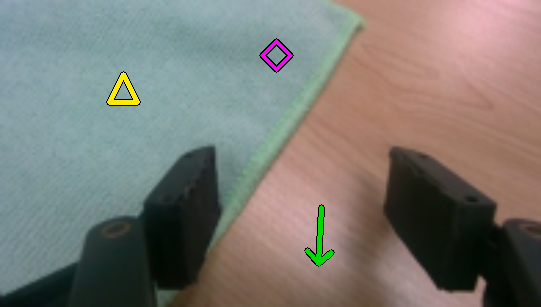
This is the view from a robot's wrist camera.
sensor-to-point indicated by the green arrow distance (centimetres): 10.1
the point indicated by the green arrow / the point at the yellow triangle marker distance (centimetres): 9.3
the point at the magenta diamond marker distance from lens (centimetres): 13.3
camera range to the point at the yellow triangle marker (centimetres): 11.1
